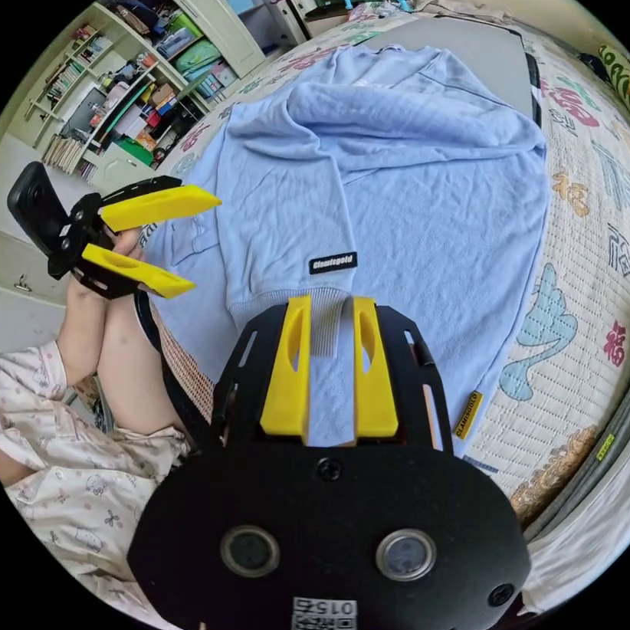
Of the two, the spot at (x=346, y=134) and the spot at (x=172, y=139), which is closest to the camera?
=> spot at (x=346, y=134)
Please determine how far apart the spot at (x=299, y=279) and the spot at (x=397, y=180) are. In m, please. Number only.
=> 0.237
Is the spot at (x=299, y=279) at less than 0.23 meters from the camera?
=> nope
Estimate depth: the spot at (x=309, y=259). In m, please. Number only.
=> 0.349
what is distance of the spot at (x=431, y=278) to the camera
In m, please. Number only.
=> 0.273
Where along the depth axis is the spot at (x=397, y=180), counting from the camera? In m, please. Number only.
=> 0.305
